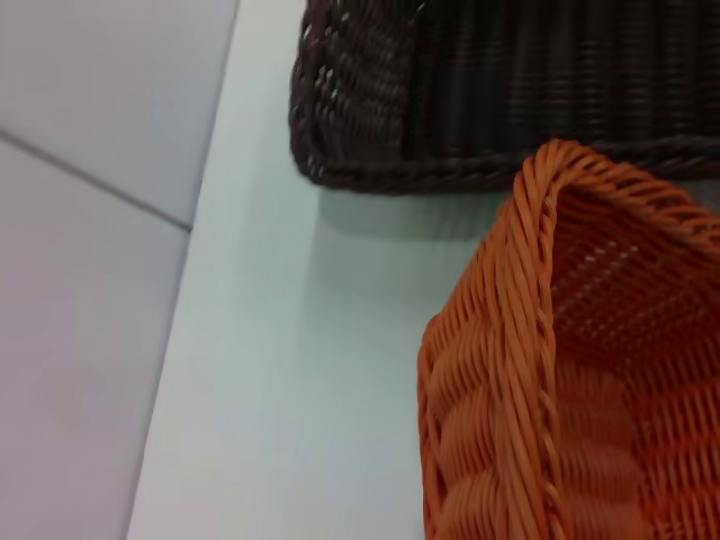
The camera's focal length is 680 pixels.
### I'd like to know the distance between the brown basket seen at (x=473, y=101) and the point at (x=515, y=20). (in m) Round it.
0.06 m

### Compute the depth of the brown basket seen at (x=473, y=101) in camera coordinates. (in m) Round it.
0.43 m

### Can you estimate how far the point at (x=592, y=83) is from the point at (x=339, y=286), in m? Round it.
0.20 m

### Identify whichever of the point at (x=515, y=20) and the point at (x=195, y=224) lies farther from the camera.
the point at (x=195, y=224)

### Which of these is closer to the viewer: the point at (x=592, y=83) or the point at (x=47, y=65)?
the point at (x=592, y=83)

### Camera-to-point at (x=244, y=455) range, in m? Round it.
0.48 m

